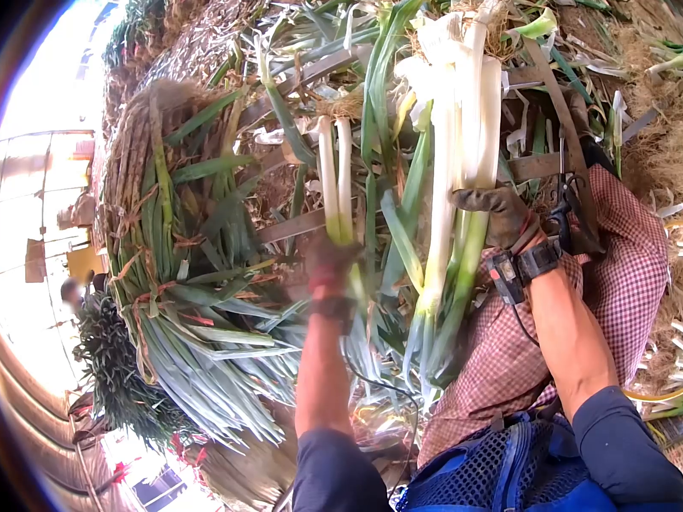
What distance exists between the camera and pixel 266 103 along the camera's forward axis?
56.4cm

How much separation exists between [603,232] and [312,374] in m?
0.539

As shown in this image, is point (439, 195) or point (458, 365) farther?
point (458, 365)

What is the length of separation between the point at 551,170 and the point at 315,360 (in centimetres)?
48.7

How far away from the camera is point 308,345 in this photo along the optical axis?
367 mm

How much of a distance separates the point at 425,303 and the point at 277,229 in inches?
15.29

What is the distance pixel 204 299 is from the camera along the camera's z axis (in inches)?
17.79

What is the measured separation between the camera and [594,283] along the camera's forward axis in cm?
29.2

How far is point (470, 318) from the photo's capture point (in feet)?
1.523

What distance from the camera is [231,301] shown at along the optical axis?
0.468 metres

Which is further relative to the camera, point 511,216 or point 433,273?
point 433,273

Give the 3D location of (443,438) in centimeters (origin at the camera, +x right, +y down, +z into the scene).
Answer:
(15.8, 30.9, 33.5)

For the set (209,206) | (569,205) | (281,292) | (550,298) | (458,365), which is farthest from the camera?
(281,292)

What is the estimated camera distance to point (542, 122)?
49.4 cm

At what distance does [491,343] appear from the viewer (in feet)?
1.082

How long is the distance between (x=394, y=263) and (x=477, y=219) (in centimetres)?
19.9

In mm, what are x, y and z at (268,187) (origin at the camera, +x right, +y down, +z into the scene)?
(-282, -257, 943)

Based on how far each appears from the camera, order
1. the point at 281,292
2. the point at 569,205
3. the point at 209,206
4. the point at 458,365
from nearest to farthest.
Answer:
the point at 569,205 → the point at 458,365 → the point at 209,206 → the point at 281,292

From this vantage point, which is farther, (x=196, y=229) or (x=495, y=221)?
(x=196, y=229)

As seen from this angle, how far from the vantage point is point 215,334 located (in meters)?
0.477

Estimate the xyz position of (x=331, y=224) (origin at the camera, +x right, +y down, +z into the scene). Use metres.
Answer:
(-0.019, -0.059, 0.482)

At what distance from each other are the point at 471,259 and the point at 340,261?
0.650 feet

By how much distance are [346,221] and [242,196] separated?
0.854 ft
